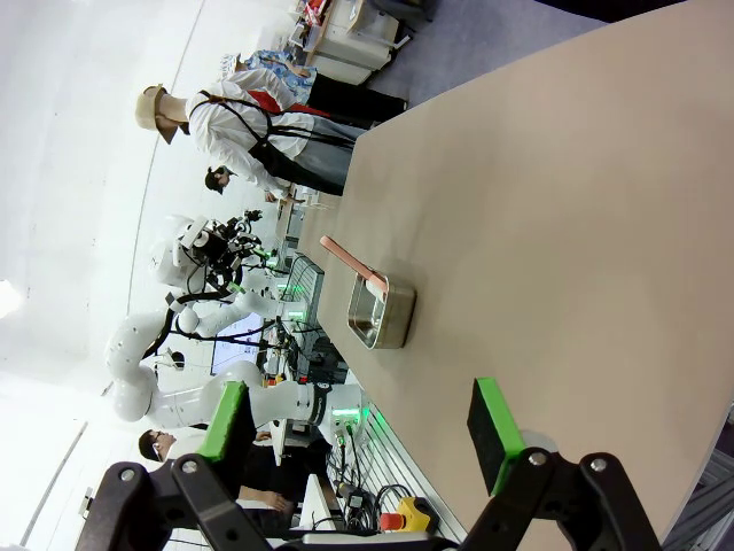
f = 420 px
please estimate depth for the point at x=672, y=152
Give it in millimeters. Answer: 273 millimeters
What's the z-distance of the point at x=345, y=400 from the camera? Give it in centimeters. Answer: 117.1 centimeters
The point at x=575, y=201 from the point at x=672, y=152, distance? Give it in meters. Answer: 0.123 meters
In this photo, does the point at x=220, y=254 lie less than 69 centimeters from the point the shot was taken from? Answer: no
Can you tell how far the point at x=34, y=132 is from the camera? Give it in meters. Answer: 3.471 meters
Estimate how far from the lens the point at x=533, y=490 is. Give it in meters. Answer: 0.083 meters
